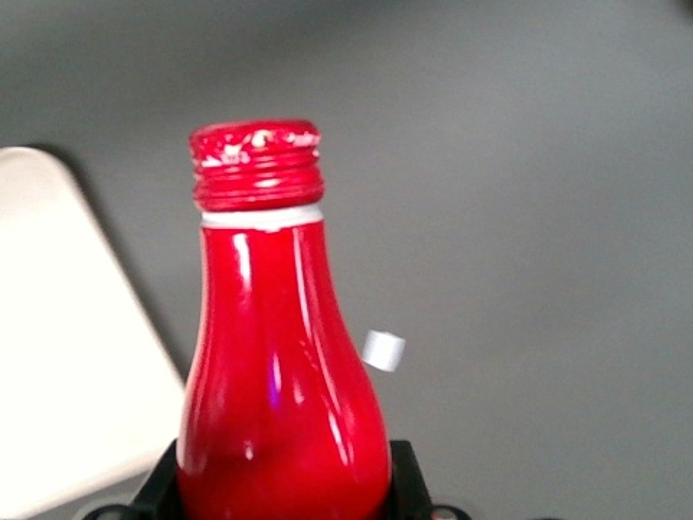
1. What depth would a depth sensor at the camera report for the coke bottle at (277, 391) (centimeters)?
11.6 centimeters
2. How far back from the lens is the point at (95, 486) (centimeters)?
44.1 centimeters
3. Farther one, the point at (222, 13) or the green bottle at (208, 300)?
not in this picture
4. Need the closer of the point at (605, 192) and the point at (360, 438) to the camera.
the point at (360, 438)
